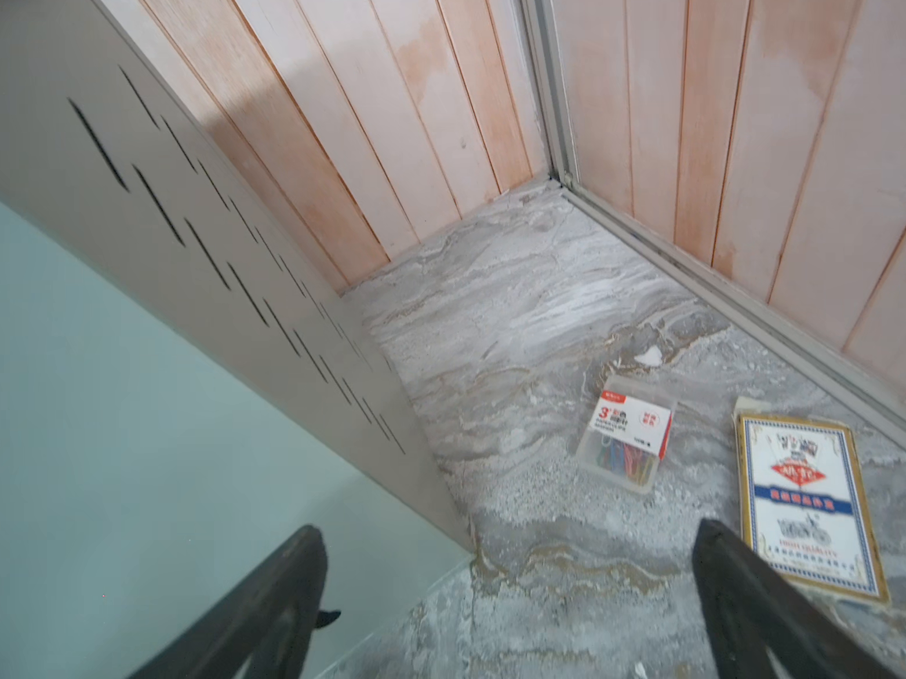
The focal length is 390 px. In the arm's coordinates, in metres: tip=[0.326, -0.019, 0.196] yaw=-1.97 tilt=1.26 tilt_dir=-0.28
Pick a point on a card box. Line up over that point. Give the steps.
Card box: pixel (803, 501)
Going straight down, the gripper lands at: (601, 647)
Offset right in the image ≈ 0.125 m
Offset up in the image ≈ 0.054 m
Image right, in the arm's axes = (cos(yaw), sin(yaw)) = (cos(-1.97), sin(-1.97)) = (-0.389, -0.921)
Image up, in the arm's axes = (-sin(yaw), cos(yaw)) = (0.921, -0.389)
Move = offset right · image right + offset up · image up = 0.125 · (-0.389, -0.921) + 0.054 · (0.921, -0.389) = (0.001, -0.136) m
Goal = tip + move = (0.326, -0.019) + (0.001, -0.136) = (0.327, -0.155) m
Distance to move = √(0.001² + (-0.136)²) = 0.136 m
Already lined up (within 0.02 m)? 0.136 ≥ 0.02, so no
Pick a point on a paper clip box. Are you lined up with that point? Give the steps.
Paper clip box: pixel (626, 442)
Going straight down, the gripper lands at: (601, 647)
Offset right in the image ≈ 0.038 m
Offset up in the image ≈ 0.097 m
Image right, in the arm's axes = (cos(yaw), sin(yaw)) = (cos(-1.97), sin(-1.97)) = (-0.389, -0.921)
Image up, in the arm's axes = (-sin(yaw), cos(yaw)) = (0.921, -0.389)
Move = offset right · image right + offset up · image up = 0.038 · (-0.389, -0.921) + 0.097 · (0.921, -0.389) = (0.075, -0.073) m
Goal = tip + move = (0.326, -0.019) + (0.075, -0.073) = (0.401, -0.092) m
Distance to move = √(0.075² + (-0.073)²) = 0.105 m
Lined up (within 0.02 m)? 0.105 ≥ 0.02, so no
